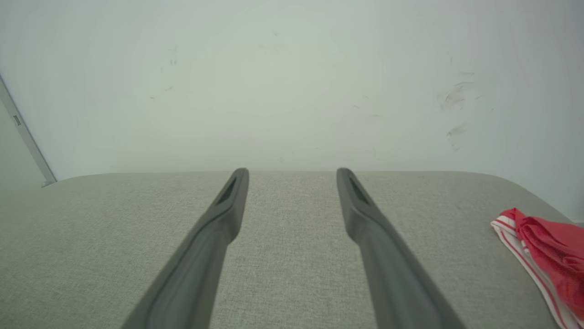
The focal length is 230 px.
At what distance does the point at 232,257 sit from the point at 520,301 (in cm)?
29.5

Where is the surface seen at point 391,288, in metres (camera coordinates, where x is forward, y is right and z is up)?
(0.060, 0.028, -0.034)

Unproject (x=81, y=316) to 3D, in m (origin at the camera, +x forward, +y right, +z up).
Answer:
(0.215, -0.214, -0.157)

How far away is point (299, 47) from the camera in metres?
0.547

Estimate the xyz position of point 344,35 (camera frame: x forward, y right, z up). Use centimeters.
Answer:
(52.1, 12.7, 29.8)

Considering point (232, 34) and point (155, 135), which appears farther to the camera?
point (155, 135)

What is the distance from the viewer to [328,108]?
1.958 ft

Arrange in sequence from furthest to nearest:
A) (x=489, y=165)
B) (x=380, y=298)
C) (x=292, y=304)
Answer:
1. (x=489, y=165)
2. (x=292, y=304)
3. (x=380, y=298)

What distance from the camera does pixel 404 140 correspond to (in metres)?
0.601

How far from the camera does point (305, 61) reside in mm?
558

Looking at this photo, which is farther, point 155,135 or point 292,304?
point 155,135

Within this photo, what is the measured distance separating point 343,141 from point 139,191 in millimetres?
502

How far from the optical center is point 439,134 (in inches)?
22.80

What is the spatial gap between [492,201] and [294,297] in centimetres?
33.4

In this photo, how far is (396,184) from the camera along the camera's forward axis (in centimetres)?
40.2

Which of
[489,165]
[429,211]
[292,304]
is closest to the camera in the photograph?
[292,304]

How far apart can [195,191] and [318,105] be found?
371 mm

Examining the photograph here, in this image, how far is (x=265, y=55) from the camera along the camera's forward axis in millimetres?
567

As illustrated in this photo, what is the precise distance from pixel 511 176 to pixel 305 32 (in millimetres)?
671

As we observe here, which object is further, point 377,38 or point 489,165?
point 489,165

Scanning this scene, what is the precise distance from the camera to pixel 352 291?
0.218 meters

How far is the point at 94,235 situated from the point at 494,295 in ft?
1.657

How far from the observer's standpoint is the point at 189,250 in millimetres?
65
